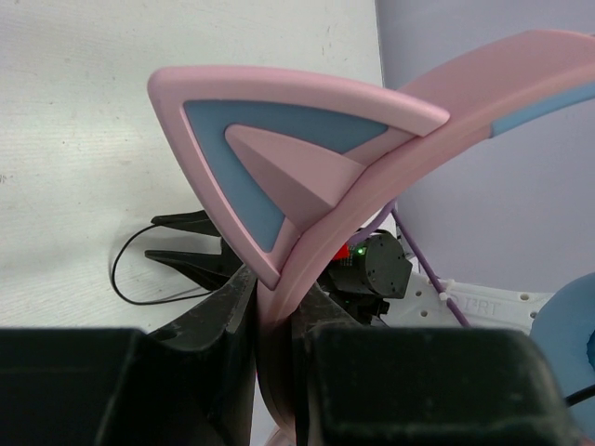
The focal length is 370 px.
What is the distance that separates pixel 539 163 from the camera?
25.29 inches

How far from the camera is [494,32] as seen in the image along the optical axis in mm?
645

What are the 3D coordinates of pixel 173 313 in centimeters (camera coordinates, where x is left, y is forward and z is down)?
(13.2, 41.1, 9.8)

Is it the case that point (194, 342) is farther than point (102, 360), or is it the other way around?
point (194, 342)

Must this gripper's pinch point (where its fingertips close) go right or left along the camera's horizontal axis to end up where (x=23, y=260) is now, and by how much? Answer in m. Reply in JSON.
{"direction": "left", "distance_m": 0.222}

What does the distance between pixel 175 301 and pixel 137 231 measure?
0.09m

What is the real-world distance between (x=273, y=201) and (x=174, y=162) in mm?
359

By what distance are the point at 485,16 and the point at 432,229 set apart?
415 mm

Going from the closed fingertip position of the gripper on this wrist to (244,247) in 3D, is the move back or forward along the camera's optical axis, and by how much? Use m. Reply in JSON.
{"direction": "back", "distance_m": 0.065}

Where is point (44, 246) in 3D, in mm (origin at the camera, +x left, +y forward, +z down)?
(217, 318, 18)

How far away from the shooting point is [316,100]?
6.7cm

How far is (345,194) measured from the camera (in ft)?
0.25

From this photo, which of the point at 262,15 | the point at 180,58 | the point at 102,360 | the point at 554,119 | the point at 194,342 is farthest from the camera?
the point at 554,119

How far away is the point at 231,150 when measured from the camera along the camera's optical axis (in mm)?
73

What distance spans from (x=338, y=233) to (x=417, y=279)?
0.34 m

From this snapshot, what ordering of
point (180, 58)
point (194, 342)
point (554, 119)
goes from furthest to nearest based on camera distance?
1. point (554, 119)
2. point (180, 58)
3. point (194, 342)

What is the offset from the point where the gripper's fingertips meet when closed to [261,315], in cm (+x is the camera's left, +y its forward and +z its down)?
(0.2, -5.3, 0.7)

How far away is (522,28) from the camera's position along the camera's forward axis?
0.62 meters

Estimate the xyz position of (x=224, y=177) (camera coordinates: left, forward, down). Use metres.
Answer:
(0.014, 0.075, -0.010)

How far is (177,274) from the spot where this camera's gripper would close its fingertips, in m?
0.29

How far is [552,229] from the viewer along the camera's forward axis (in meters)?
0.65

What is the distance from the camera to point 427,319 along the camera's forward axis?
0.37 meters

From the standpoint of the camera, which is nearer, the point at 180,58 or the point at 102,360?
the point at 102,360

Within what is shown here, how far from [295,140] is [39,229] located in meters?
0.33

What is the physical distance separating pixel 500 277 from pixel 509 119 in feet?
2.55

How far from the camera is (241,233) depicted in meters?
0.08
